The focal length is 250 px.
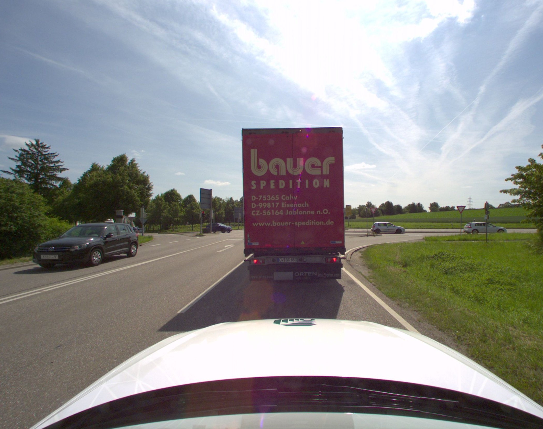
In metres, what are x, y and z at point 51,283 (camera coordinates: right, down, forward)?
(-5.82, 1.82, 7.16)

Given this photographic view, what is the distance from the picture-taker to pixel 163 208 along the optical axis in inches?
3197

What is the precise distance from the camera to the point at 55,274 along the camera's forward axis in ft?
27.8

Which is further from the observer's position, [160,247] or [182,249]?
[160,247]

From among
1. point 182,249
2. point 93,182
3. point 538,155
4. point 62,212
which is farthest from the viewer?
point 62,212

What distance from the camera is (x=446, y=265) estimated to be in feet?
28.3

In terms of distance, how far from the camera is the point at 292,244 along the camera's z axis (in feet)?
20.9

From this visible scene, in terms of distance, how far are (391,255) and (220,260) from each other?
8685mm

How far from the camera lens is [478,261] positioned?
28.3 ft

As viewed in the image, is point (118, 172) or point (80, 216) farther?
point (80, 216)

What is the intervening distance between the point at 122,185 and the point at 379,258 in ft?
96.9

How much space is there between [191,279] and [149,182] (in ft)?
98.6

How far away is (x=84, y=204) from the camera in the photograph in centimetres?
3238

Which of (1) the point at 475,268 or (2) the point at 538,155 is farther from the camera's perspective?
(2) the point at 538,155

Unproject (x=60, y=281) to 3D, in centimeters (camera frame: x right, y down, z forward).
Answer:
(-574, 182, 735)

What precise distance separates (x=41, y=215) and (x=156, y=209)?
2635 inches

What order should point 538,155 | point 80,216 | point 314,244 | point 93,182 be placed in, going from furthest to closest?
point 80,216, point 93,182, point 538,155, point 314,244

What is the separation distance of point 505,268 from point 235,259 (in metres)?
9.56

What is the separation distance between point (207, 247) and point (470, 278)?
13878mm

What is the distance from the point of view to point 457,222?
5250cm

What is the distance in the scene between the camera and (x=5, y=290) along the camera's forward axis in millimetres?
6477

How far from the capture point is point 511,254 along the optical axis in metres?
10.1

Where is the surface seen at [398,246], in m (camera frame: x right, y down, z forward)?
(8.22, 2.03, 15.62)
